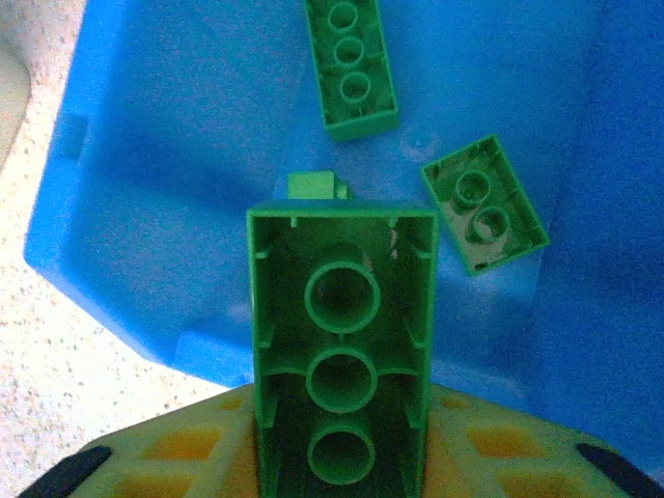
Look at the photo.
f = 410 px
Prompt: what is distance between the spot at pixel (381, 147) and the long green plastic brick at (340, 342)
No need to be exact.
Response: 13 cm.

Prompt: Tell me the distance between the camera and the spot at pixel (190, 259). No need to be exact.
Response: 14 cm.

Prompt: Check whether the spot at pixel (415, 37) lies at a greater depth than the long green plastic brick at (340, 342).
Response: Yes.

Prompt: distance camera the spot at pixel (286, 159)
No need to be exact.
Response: 19 cm.

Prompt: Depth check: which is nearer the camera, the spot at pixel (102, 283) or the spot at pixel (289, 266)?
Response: The spot at pixel (289, 266).

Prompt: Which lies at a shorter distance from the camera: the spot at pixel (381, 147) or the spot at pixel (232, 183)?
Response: The spot at pixel (232, 183).

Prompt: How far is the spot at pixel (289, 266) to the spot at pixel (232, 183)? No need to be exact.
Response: 9 cm.

